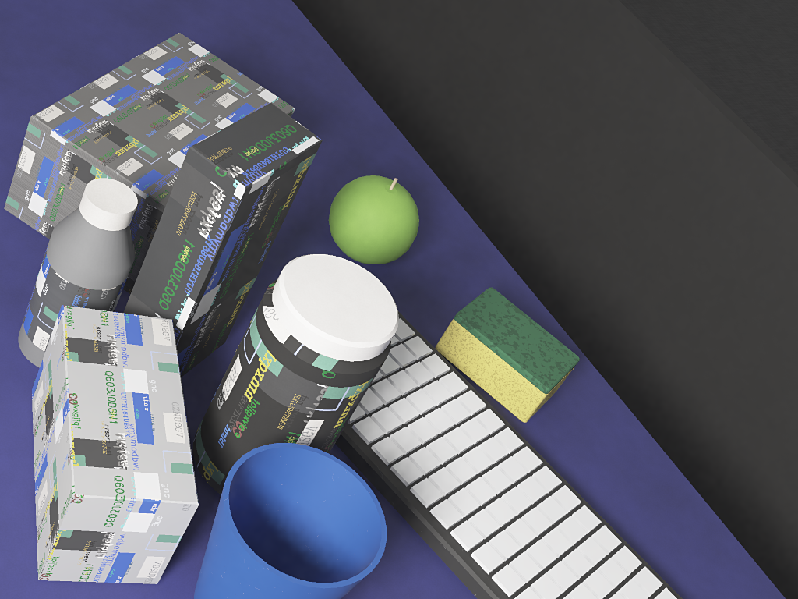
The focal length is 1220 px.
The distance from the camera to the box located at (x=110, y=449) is 63.0 centimetres.
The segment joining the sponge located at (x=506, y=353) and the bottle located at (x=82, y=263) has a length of 32.8 centimetres.
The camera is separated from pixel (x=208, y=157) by 66.4 centimetres.
